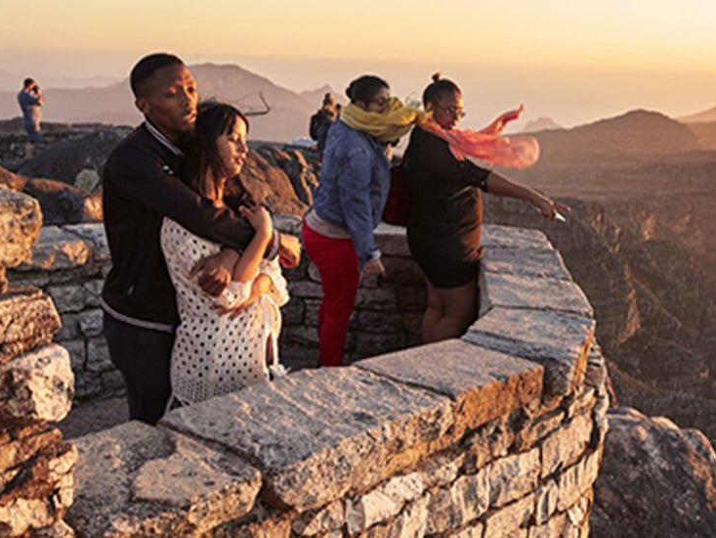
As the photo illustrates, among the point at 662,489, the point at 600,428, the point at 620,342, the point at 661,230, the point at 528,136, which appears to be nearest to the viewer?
the point at 600,428

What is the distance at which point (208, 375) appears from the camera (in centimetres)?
283

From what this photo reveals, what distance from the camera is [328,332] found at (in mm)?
4403

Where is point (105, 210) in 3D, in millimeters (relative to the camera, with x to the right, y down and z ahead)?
(-876, -203, 2726)

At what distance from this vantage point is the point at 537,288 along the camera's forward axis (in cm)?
438

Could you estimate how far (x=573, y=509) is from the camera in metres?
3.70

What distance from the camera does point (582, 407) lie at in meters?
3.58

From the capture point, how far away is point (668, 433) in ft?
22.1

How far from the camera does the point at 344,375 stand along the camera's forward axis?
2969 millimetres

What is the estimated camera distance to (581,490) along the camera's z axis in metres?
3.74

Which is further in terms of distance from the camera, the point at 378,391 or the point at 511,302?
the point at 511,302

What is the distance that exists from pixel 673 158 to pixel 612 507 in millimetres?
71332

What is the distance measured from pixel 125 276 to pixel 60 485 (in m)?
1.09

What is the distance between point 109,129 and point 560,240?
84.8ft

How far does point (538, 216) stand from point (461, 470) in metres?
36.6

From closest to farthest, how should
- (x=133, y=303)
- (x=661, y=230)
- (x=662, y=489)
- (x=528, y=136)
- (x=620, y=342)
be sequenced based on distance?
(x=133, y=303), (x=528, y=136), (x=662, y=489), (x=620, y=342), (x=661, y=230)

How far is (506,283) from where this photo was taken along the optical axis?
173 inches

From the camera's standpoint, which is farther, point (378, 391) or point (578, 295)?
point (578, 295)

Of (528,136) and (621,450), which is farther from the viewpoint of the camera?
(621,450)

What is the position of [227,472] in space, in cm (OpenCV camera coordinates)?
(-37, 58, 221)

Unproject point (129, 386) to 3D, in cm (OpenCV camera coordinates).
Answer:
(-87, 45, 299)

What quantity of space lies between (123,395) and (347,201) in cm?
230

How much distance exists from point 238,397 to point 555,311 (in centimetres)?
194
